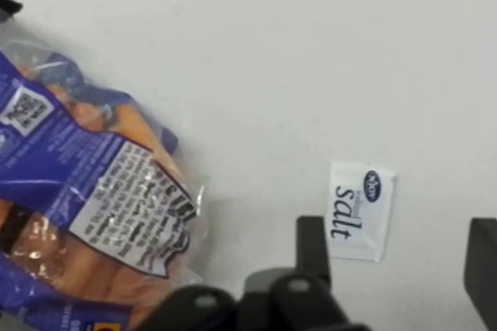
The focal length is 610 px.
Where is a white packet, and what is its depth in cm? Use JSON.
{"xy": [362, 183], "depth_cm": 24.0}
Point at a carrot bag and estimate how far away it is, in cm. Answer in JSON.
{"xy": [35, 206], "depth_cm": 18.4}
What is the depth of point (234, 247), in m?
0.23
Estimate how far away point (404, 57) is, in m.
0.23
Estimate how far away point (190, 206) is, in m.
0.20
